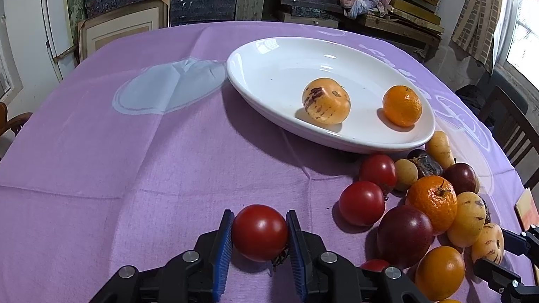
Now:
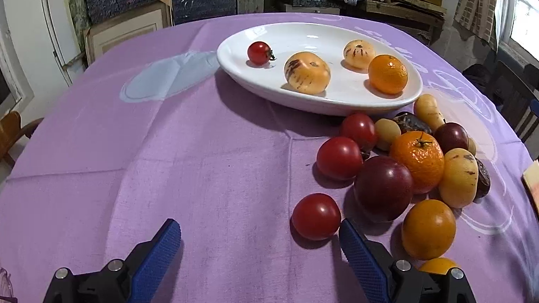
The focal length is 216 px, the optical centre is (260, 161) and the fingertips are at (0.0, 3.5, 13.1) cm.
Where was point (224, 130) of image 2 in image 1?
[234, 160]
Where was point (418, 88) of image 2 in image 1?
[432, 125]
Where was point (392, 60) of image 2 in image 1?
[409, 93]
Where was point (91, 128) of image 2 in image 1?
[80, 140]
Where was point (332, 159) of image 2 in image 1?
[356, 205]
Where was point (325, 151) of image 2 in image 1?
[349, 196]
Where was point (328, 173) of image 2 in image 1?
[351, 220]
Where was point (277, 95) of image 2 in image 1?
[294, 125]
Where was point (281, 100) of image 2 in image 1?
[298, 130]
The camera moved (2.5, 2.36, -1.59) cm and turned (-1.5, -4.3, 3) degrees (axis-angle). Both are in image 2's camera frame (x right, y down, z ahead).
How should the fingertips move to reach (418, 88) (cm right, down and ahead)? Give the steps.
Same point in image 1: (432, 125)
Lens distortion: too large to triangulate
Depth by eye ≈ 17.6 cm
Right of the camera ≈ 16.9 cm
Down from the camera ≈ -7.8 cm
Offset = (right, down, depth) − fingertips = (16.9, -7.8, 17.6) − (0.0, 3.5, 13.1) = (16.9, -11.3, 4.5) cm
Is that point where the fingertips would close? no
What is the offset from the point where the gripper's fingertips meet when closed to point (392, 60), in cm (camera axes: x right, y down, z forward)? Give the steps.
Same point in image 1: (409, 93)
Lens distortion: too large to triangulate
Depth by eye ≈ 18.6 cm
Right of the camera ≈ 14.5 cm
Down from the camera ≈ -11.2 cm
Offset = (right, down, depth) − fingertips = (14.5, -11.2, 18.6) − (0.0, 3.5, 13.1) = (14.5, -14.7, 5.5) cm
Is that point where the fingertips would close? no
